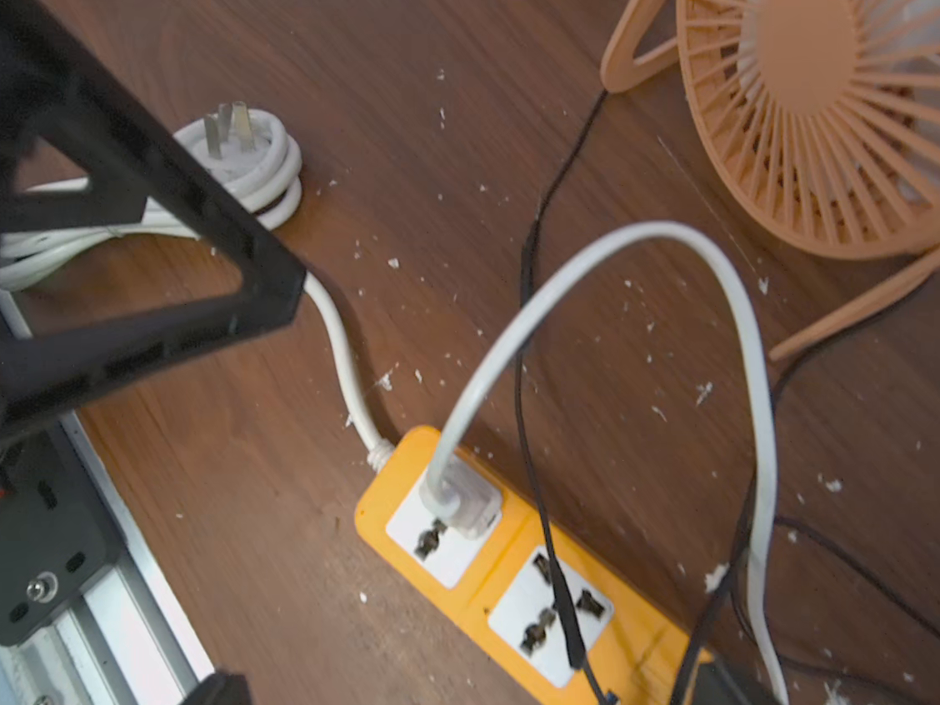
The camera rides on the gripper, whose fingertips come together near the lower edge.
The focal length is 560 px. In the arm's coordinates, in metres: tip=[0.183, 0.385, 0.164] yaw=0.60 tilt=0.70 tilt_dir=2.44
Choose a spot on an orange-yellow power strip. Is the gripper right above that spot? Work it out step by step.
Orange-yellow power strip: pixel (486, 584)
Going straight down, the gripper lands at: (510, 598)
Offset right in the image ≈ -0.009 m
Offset up in the image ≈ 0.004 m
Image right, in the arm's axes = (cos(yaw), sin(yaw)) = (cos(0.60), sin(0.60)) = (0.825, 0.565)
Image up, in the arm's axes = (-sin(yaw), cos(yaw)) = (-0.565, 0.825)
Move = offset right × image right + offset up × image up = -0.009 × (0.825, 0.565) + 0.004 × (-0.565, 0.825) = (-0.010, -0.002) m
New position = tip + move = (0.183, 0.385) + (-0.010, -0.002) = (0.173, 0.383) m
Distance to move = √((-0.010)² + (-0.002)²) = 0.010 m
Lined up (within 0.02 m)? 0.010 < 0.02, so yes
